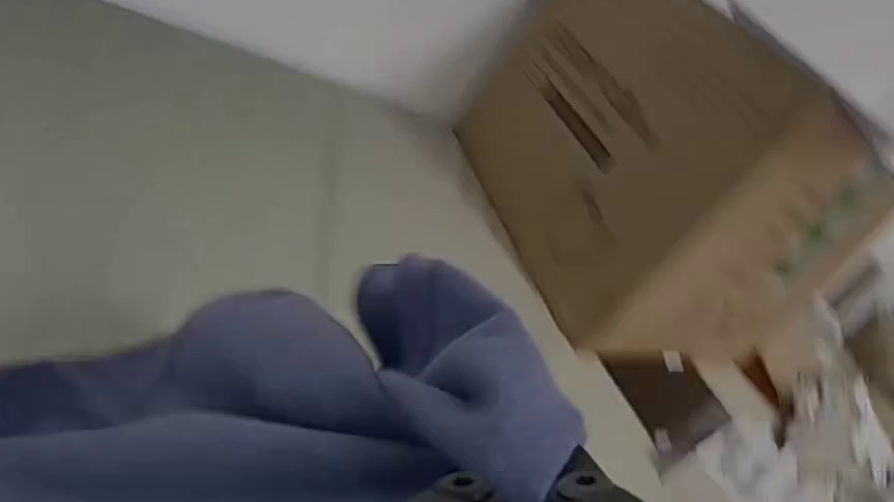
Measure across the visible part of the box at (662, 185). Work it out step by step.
True size ≈ 46.9 cm
Edge pixels: (560, 326), (767, 42)
Apparent size = √((767 - 560)² + (326 - 42)²) = 351 px
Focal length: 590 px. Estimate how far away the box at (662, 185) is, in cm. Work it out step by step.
Distance = focal length · true size / apparent size = 590 · 46.9 / 351 = 78.8 cm
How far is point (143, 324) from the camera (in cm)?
41.9
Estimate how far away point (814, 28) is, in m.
1.537
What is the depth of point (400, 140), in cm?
101.2
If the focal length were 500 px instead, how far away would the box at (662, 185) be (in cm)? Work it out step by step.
Distance = focal length · true size / apparent size = 500 · 46.9 / 351 = 66.8 cm
